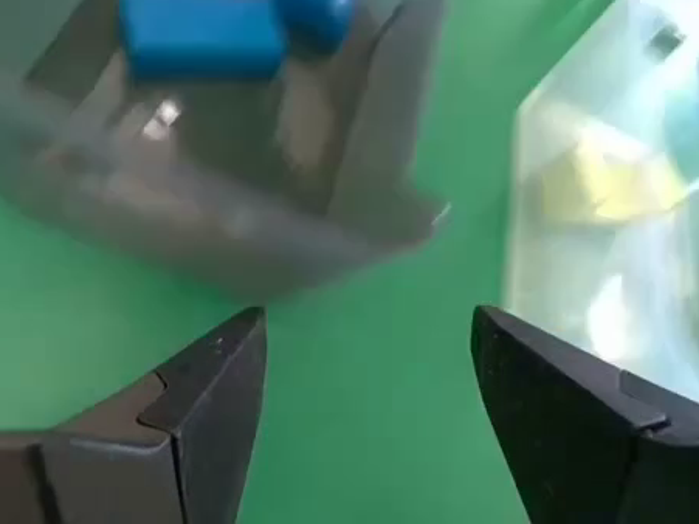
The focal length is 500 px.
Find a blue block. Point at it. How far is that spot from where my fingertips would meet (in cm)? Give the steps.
Where the fingertips would meet: pixel (368, 338), depth ≈ 11.0 cm
Blue block: pixel (202, 33), depth ≈ 19.3 cm
Ahead = object depth - fingertip depth = 19.3 - 11.0 = 8.3 cm
Right of the fingertips ≈ -5.6 cm
Down from the fingertips ≈ -10.3 cm
Total distance = √(ahead² + right² + down²) = √(8.3² + (-5.6)² + (-10.3)²) = 14.4 cm
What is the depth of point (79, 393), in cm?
15.2
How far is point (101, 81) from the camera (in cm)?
18.9
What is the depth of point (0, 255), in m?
0.157
